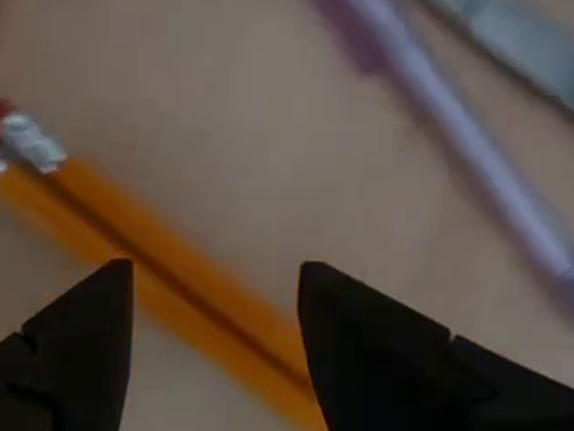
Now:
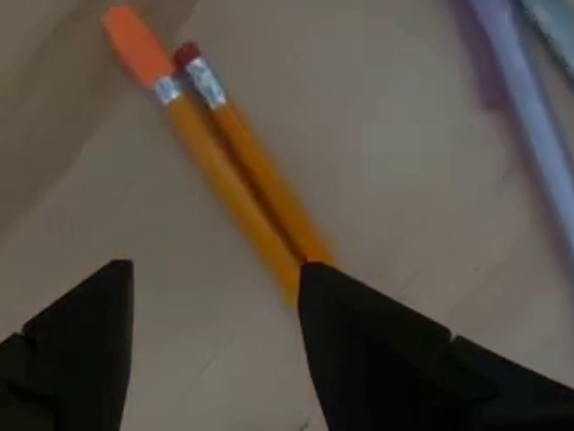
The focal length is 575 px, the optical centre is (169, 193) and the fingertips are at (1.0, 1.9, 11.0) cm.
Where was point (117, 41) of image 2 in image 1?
out of view
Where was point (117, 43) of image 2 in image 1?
out of view
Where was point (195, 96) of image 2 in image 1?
[22, 162]
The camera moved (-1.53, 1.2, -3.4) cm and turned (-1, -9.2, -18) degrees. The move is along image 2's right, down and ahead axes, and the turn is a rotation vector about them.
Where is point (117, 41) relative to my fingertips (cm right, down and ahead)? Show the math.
Same point in image 1: out of view, so can't triangulate
Estimated depth ≈ 16.1 cm
Right of the camera = (x − centre x) × depth / focal length = (117 − 169) × 16.1 / 575 = -1.5 cm
Down from the camera = (y − centre y) × depth / focal length = (41 − 193) × 16.1 / 575 = -4.3 cm
Offset = (right, down, depth) − fingertips = (-1.5, -4.3, 16.1) − (1.0, 1.9, 11.0) = (-2.5, -6.2, 5.1) cm
Between the fingers? no
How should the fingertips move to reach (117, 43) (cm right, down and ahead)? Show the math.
Same point in image 1: out of view, so can't triangulate
Estimated depth ≈ 16.1 cm
Right of the camera = (x − centre x) × depth / focal length = (117 − 169) × 16.1 / 575 = -1.5 cm
Down from the camera = (y − centre y) × depth / focal length = (43 − 193) × 16.1 / 575 = -4.2 cm
Offset = (right, down, depth) − fingertips = (-1.5, -4.2, 16.1) − (1.0, 1.9, 11.0) = (-2.5, -6.1, 5.1) cm
Between the fingers? no
